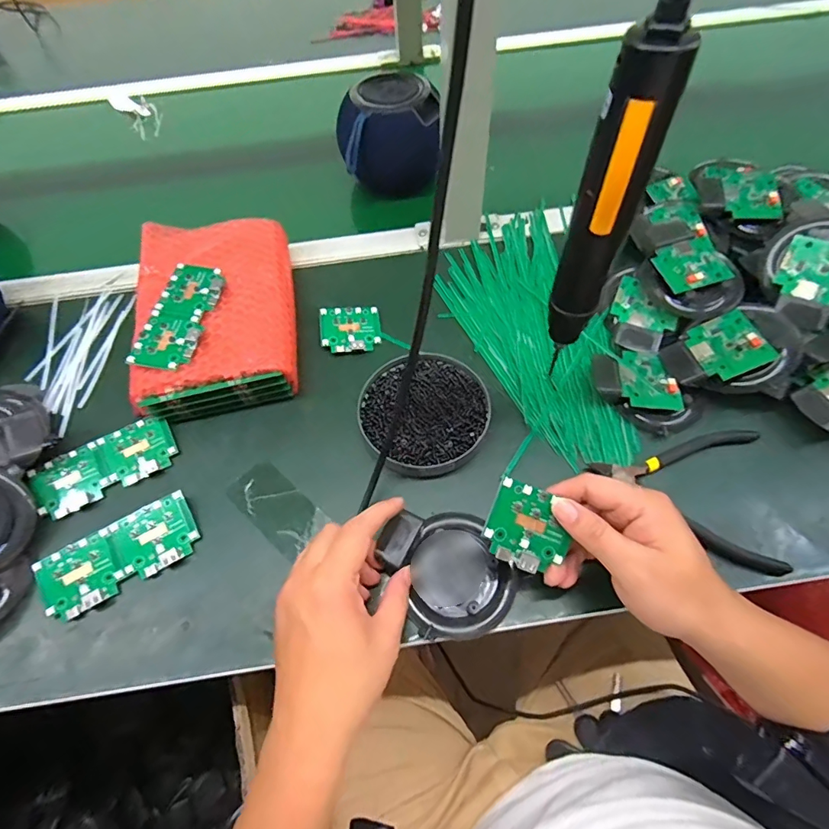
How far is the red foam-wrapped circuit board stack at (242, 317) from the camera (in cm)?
45.5
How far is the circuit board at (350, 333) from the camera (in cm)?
46.6
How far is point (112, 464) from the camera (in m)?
0.395
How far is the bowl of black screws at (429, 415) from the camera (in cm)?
41.2
